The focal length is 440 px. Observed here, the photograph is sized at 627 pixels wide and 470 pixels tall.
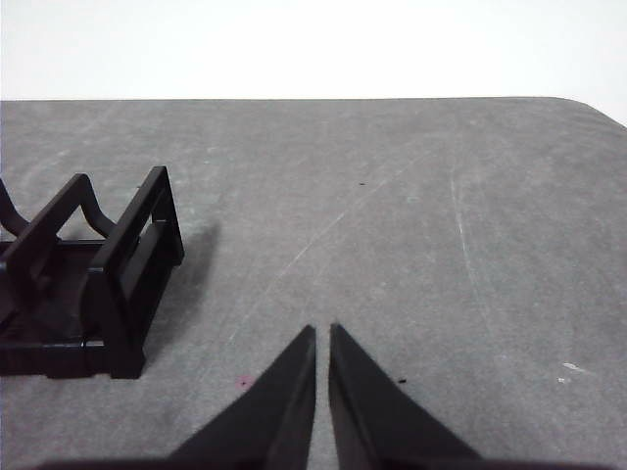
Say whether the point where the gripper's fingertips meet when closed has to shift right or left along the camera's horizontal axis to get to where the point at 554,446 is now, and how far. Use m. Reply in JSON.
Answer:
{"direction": "right", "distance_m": 0.116}

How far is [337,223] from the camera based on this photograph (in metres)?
0.39

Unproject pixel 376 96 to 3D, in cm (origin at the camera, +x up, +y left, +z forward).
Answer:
(21.4, -8.6, 68.8)

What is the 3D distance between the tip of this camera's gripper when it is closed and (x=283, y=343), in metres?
0.16

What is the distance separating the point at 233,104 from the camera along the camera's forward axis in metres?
0.67

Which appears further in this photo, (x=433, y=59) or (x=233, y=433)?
(x=433, y=59)

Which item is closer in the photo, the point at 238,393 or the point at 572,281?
the point at 238,393

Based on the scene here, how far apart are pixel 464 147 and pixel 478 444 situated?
0.39 meters

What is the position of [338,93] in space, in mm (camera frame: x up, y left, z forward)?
(218, -27, 685)

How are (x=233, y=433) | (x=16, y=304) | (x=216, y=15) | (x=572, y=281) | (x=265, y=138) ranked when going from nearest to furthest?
(x=233, y=433) < (x=16, y=304) < (x=572, y=281) < (x=265, y=138) < (x=216, y=15)

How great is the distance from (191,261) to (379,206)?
0.591 feet

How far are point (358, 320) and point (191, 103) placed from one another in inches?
20.01

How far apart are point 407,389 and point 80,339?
0.18 meters

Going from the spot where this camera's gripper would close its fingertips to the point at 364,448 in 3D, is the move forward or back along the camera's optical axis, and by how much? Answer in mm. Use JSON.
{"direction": "back", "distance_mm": 52}

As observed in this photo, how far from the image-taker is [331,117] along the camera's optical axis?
0.63 metres

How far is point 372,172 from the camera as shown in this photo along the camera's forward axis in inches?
18.83

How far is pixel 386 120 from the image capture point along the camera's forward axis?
2.021 ft

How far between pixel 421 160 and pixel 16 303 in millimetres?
407

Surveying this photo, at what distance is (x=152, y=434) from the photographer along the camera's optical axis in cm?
22.5

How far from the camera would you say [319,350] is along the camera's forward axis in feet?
0.89

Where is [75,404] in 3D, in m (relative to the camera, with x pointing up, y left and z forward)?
(-0.092, 0.132, 0.239)

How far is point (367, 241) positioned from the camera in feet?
1.22

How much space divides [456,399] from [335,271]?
128 mm

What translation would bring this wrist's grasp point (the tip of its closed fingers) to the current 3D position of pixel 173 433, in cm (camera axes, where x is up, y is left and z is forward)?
(-7.2, 7.6, 10.2)

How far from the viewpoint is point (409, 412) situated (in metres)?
0.08

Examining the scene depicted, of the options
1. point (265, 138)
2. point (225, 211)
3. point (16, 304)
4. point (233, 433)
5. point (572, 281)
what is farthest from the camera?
point (265, 138)

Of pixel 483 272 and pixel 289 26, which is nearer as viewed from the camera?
pixel 483 272
